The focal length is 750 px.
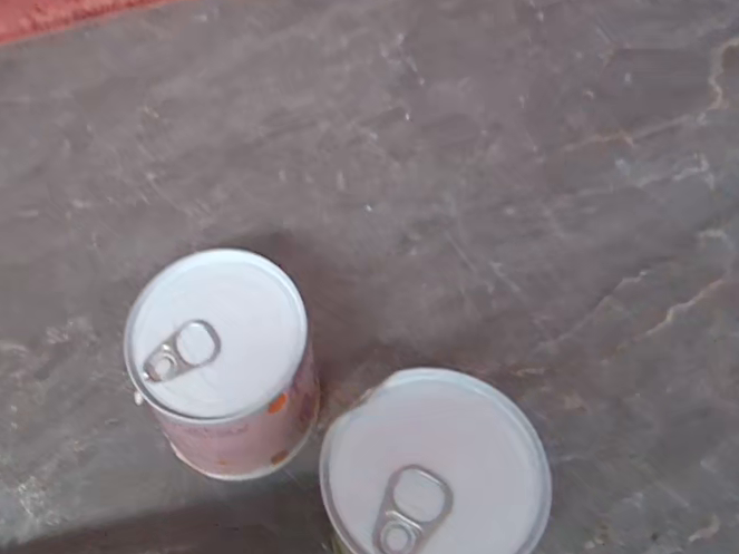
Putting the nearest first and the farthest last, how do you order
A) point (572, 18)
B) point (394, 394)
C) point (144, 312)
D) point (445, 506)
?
point (445, 506)
point (394, 394)
point (144, 312)
point (572, 18)

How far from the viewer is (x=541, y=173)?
1.362 ft

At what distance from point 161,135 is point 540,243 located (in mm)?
221

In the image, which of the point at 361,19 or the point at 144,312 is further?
the point at 361,19

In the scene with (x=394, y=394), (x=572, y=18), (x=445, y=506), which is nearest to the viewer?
(x=445, y=506)

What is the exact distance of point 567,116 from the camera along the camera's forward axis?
1.427 ft

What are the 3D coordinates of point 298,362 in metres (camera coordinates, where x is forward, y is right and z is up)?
(0.291, -0.029, -0.031)

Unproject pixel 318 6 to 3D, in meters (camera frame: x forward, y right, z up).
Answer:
(0.497, -0.038, 0.160)

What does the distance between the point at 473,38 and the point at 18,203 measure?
0.282m

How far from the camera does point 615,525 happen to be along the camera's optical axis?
0.318 meters

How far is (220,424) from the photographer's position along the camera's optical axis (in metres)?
0.280

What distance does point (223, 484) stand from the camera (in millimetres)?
328

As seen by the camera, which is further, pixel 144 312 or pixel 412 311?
pixel 412 311

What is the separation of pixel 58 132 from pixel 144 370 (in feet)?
0.744

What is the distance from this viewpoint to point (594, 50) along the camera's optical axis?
1.508 feet

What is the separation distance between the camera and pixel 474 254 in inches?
15.38

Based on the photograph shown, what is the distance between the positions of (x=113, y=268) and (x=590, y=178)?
9.75 inches

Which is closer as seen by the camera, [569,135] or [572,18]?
[569,135]

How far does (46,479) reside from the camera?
328mm

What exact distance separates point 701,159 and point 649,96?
0.149 feet

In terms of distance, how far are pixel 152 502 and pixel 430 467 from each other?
0.134 metres

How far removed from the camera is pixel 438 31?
0.477m

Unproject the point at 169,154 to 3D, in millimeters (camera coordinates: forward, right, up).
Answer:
(437, -120, 68)
